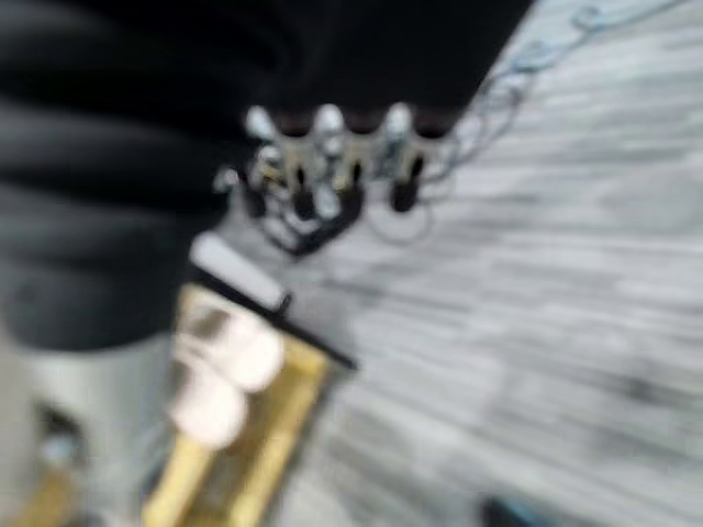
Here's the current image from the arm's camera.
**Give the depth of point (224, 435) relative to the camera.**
about 0.520 metres

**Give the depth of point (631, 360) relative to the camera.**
about 0.583 metres

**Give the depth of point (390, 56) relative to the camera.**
about 0.076 metres

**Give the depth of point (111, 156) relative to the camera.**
about 0.086 metres

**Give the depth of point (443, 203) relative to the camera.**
about 0.963 metres

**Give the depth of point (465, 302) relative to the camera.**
about 0.790 metres

